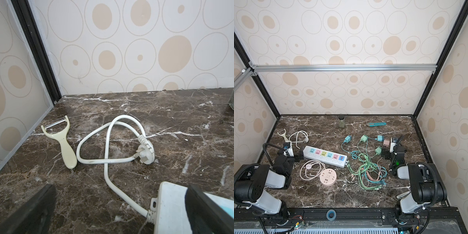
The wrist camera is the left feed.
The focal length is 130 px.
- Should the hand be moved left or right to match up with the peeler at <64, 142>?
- My answer: left.
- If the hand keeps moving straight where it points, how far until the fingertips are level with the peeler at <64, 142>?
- 169 millimetres in the pointing direction.
